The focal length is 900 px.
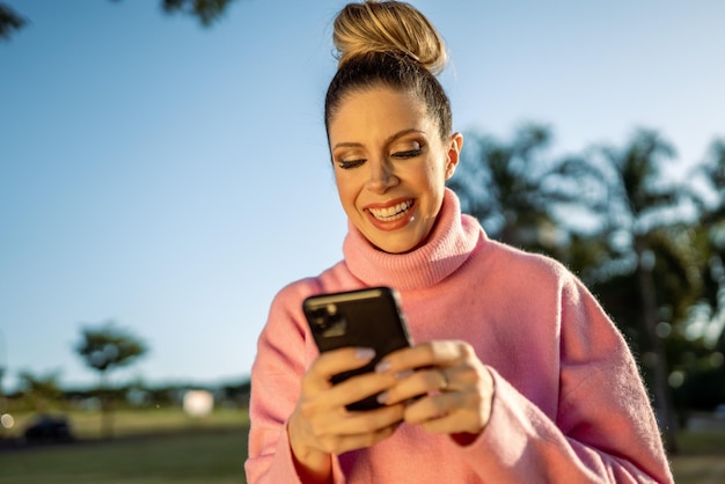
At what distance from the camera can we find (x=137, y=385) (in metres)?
53.7

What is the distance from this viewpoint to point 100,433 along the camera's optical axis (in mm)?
48062

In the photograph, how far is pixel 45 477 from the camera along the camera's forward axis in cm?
2353

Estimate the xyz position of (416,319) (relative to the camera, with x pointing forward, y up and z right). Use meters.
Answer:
(2.01, -0.17, 0.12)

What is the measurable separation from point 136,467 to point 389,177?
84.1 feet

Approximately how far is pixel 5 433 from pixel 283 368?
147 feet

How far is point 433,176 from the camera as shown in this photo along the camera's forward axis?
6.34ft

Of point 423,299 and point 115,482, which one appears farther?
point 115,482

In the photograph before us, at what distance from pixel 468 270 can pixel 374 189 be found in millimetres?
314

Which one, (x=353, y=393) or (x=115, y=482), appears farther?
(x=115, y=482)

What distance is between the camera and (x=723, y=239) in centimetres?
3878

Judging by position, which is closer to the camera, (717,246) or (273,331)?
(273,331)

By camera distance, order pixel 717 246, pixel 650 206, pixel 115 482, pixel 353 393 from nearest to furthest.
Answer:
pixel 353 393 < pixel 115 482 < pixel 650 206 < pixel 717 246

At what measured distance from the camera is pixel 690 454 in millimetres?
27953

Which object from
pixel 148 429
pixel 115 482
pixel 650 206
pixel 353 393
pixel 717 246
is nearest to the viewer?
pixel 353 393

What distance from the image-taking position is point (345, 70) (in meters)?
2.01

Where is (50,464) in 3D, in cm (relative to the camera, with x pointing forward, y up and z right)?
(2836, -702, -983)

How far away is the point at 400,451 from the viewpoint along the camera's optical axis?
1.89 metres

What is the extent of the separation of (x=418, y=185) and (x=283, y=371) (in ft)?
1.73

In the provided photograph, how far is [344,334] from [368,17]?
3.04 feet

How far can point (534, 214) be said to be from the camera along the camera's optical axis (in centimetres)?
2714

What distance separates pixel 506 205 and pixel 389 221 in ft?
84.7

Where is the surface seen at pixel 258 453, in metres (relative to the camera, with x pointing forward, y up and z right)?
(1.97, -0.46, -0.23)
